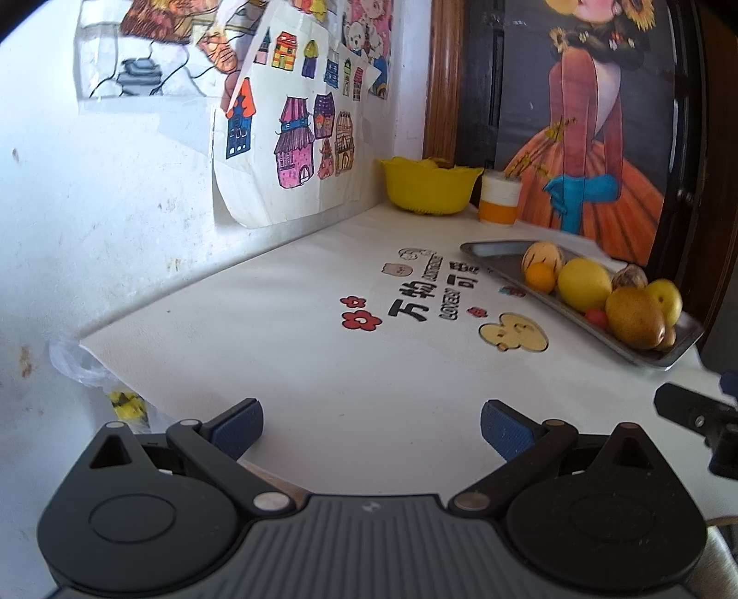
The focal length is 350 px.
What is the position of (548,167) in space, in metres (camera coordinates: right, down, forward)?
(0.514, -0.434, 0.831)

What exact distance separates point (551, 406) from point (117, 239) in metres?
0.30

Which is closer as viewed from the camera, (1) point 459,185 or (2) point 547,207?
(1) point 459,185

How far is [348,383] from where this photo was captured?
0.19 meters

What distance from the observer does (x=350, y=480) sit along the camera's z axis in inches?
5.29

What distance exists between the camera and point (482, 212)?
626 millimetres

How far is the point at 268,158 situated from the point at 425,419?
0.975ft

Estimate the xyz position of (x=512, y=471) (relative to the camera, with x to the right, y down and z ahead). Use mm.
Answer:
(32, 35, 67)

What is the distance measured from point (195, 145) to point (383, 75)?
1.641ft

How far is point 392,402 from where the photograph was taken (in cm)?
18.2

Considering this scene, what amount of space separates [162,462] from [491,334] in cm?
23.5

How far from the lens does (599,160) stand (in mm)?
766

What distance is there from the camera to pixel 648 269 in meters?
0.86

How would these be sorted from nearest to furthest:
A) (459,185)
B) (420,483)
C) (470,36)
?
1. (420,483)
2. (459,185)
3. (470,36)

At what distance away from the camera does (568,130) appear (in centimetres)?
75.9

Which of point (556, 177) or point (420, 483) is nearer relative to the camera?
point (420, 483)

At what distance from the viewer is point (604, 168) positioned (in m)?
0.77
